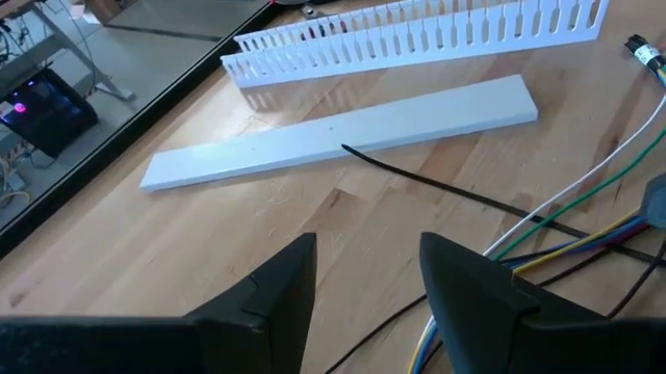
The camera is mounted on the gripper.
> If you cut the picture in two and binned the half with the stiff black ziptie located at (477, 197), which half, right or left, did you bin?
right
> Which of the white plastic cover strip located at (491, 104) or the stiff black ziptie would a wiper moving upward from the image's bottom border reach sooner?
the stiff black ziptie
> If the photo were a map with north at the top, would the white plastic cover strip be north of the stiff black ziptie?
yes
